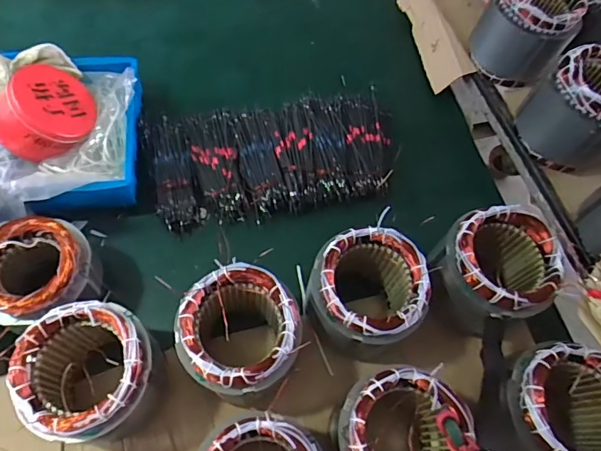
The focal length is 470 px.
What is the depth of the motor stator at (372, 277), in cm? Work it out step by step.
Edge pixels: (306, 286), (431, 286)
Physical size ~ 17.2 cm
Apparent size = 431 - 306 = 125 px
Depth = focal length * physical size / apparent size = 470 * 17.2 / 125 = 64.7 cm
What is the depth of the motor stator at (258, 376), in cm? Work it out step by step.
Edge pixels: (237, 262), (237, 404)
Physical size ~ 18.1 cm
Apparent size = 404 - 262 = 142 px
Depth = focal length * physical size / apparent size = 470 * 18.1 / 142 = 59.9 cm
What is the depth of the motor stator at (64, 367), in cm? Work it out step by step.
Edge pixels: (6, 373), (165, 373)
Physical size ~ 19.9 cm
Apparent size = 165 - 6 = 159 px
Depth = focal length * physical size / apparent size = 470 * 19.9 / 159 = 58.8 cm
